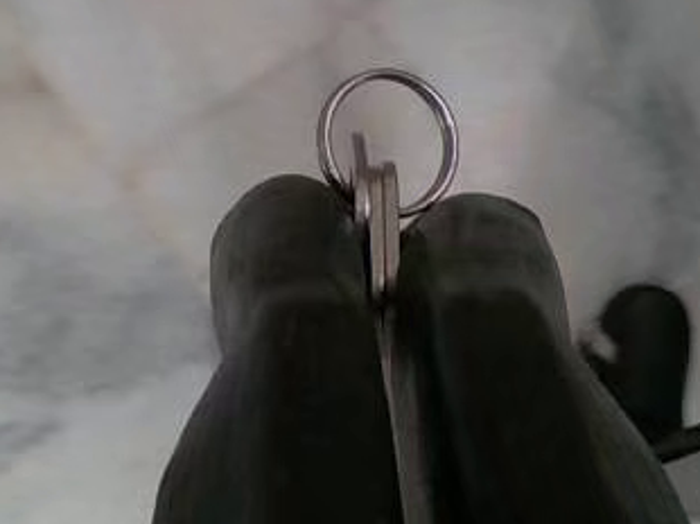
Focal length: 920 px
At what distance from the camera does the key at <378, 222> appear? Use a full sentence.
Answer:
Judging by eye, the key at <378, 222> is 9.0 cm from the camera.
Is the spot at pixel <12, 443> out past 30 cm from the camera?
Answer:
yes
Is distance camera to the spot at pixel <687, 181> smaller than 100 cm?
Answer:
yes
Can you tell how far the spot at pixel <98, 14> is from the camera? Use a full sentence.
Answer:
The camera sees the spot at pixel <98, 14> at a depth of 62.4 cm.
Estimate the camera's range to the spot at pixel <445, 37>. Use a full sentence.
Answer:
The distance between the lens and the spot at pixel <445, 37> is 64.4 cm.
